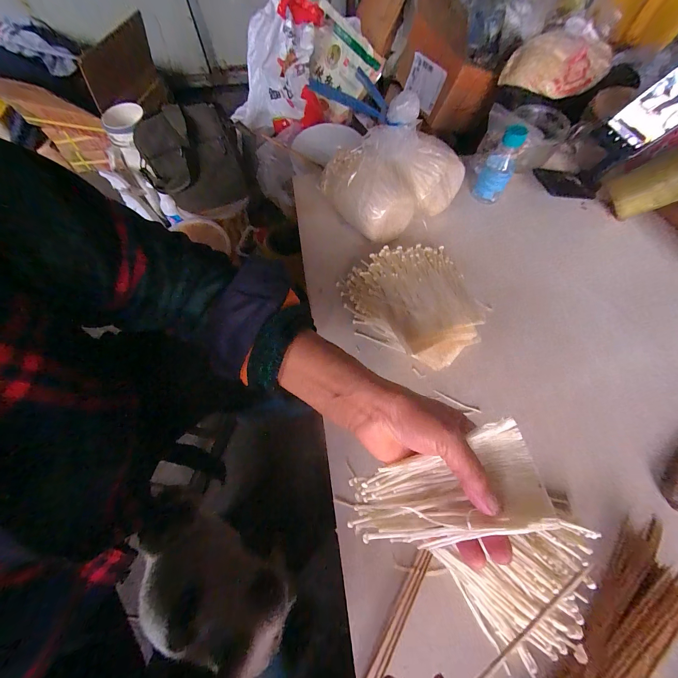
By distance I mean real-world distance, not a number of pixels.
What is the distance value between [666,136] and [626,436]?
0.392 m

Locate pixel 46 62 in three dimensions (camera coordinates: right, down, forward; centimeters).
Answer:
(-92.1, -87.0, 91.4)

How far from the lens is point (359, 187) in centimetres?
39.9

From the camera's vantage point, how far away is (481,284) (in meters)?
0.414

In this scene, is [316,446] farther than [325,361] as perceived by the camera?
Yes

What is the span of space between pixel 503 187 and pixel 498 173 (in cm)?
2.3

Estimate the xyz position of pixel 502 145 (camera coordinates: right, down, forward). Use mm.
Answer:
(237, -282, 423)

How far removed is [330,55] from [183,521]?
1.066 metres

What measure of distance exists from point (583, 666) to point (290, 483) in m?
0.524

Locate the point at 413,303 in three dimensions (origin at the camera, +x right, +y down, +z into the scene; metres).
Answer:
(0.089, -0.042, 0.344)

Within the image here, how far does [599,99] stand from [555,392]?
1.485ft

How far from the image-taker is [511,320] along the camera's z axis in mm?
396

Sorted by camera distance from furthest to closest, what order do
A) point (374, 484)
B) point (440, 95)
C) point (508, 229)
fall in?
point (440, 95), point (508, 229), point (374, 484)

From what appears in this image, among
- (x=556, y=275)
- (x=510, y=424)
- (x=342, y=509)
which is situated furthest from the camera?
(x=556, y=275)

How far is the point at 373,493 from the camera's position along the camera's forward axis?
0.795 ft

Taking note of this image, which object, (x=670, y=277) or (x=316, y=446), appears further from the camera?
(x=316, y=446)

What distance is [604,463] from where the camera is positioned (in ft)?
1.050

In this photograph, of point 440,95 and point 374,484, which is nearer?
point 374,484

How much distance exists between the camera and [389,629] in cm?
26.4

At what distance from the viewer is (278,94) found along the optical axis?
741 millimetres

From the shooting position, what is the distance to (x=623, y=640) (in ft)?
0.787

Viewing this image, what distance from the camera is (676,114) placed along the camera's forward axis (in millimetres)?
370

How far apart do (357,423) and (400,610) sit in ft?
0.629
